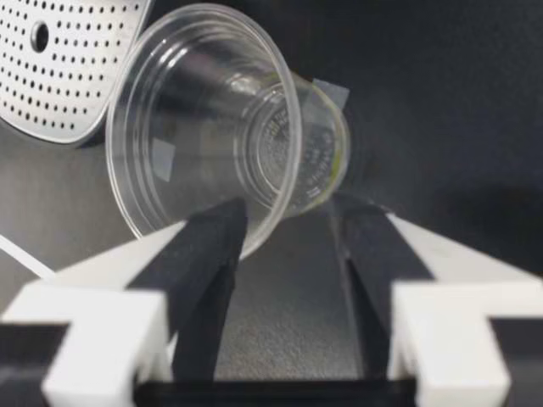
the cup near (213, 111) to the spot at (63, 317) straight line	7 inches
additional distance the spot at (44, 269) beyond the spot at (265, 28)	4 inches
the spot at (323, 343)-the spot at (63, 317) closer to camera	the spot at (63, 317)
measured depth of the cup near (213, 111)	9 inches
